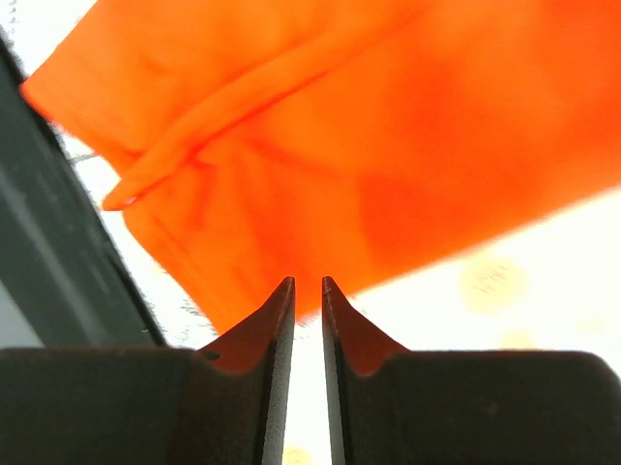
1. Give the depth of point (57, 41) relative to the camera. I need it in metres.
Roughly 0.216 metres.
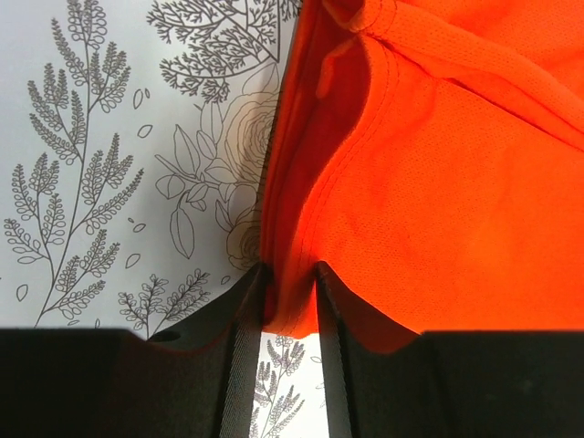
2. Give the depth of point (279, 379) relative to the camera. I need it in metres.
Roughly 0.178 metres.
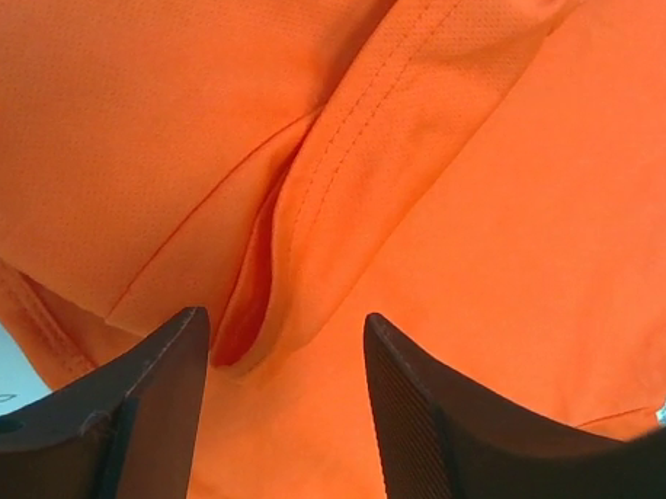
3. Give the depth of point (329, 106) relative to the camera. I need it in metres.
Roughly 0.163 metres.
